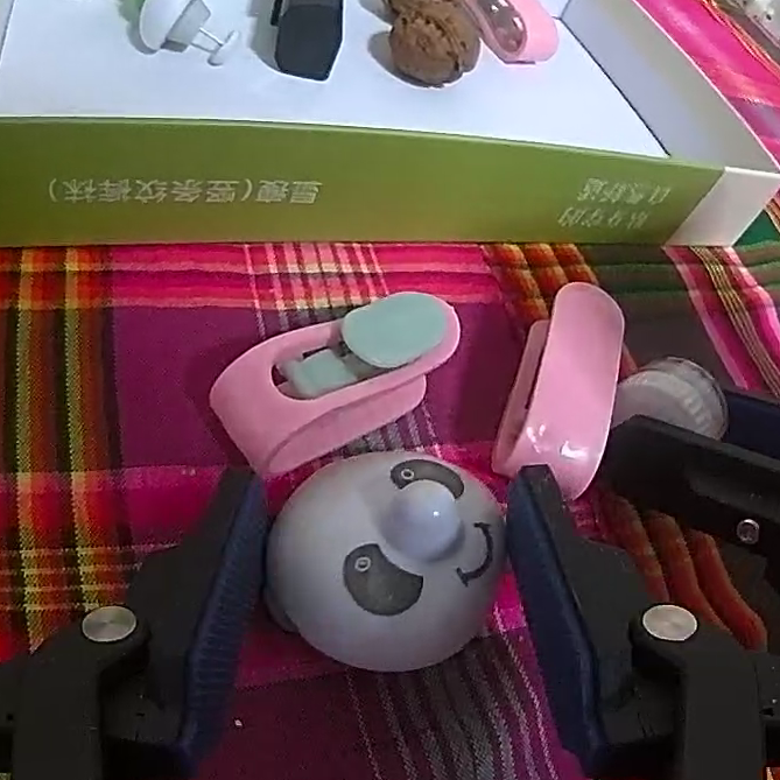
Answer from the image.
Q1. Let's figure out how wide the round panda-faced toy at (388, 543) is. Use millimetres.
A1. 38 millimetres.

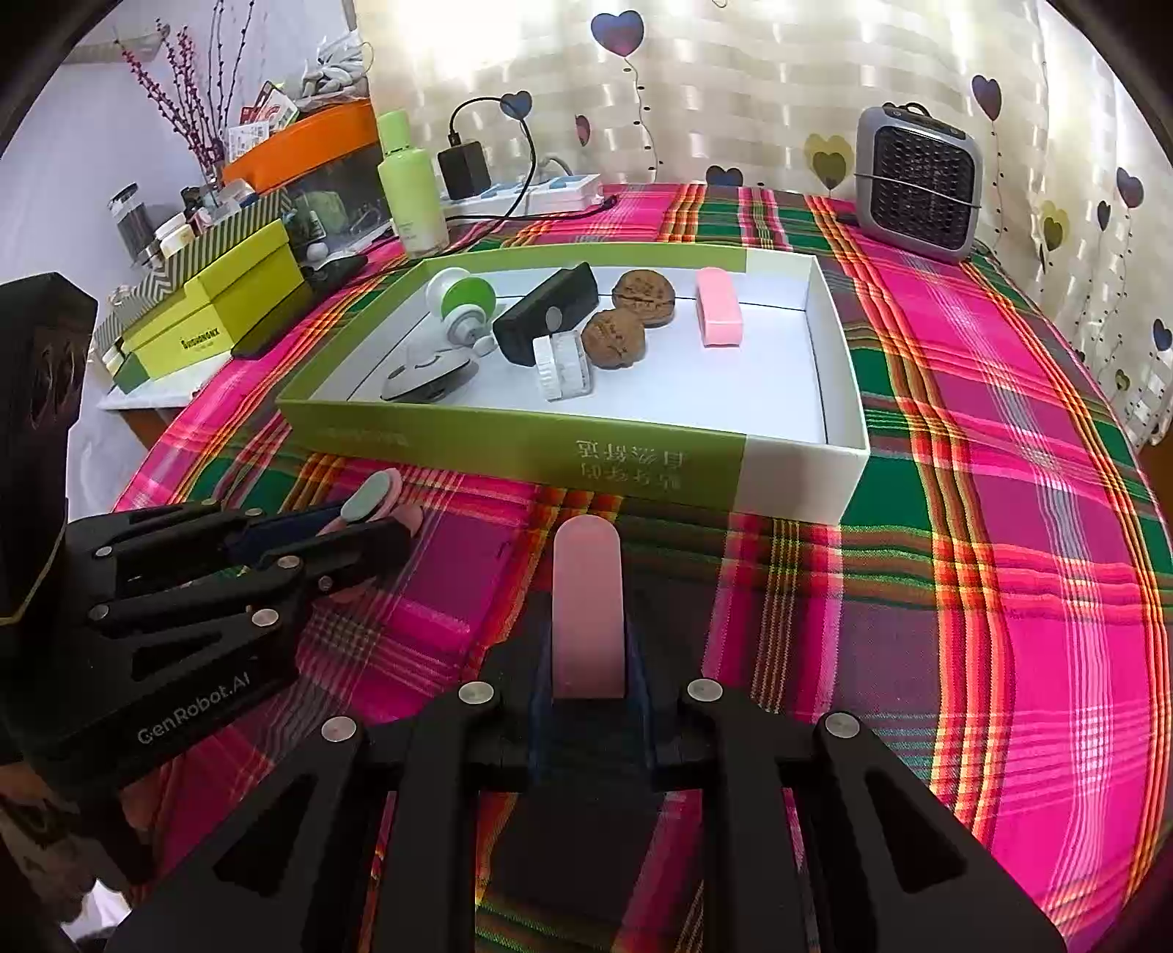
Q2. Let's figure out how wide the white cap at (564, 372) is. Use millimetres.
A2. 20 millimetres.

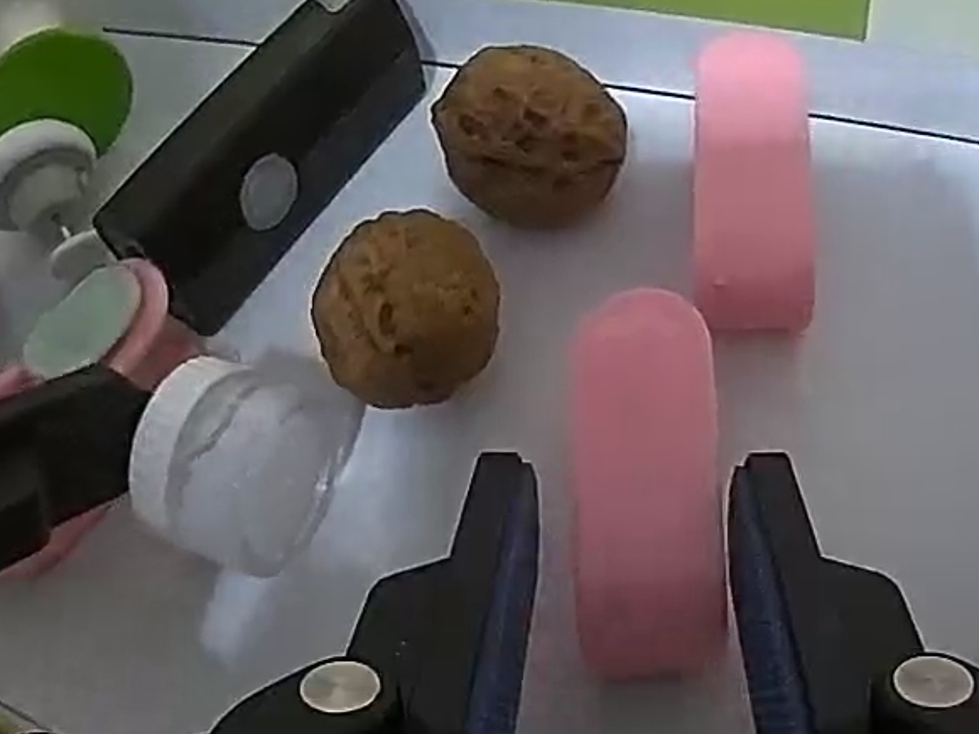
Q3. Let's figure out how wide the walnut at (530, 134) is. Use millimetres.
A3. 30 millimetres.

